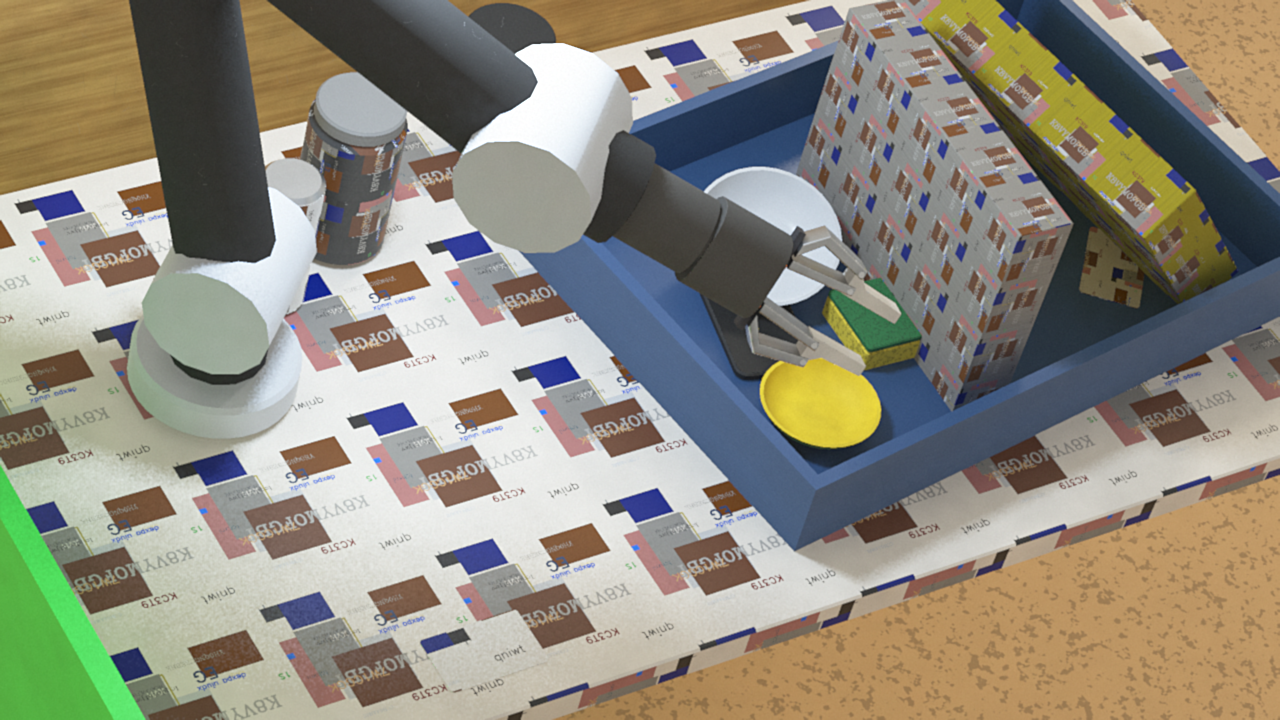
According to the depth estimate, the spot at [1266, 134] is 4.69 m from the camera.
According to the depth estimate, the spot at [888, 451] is 3.01 m from the camera.
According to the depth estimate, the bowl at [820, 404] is 3.12 m from the camera.
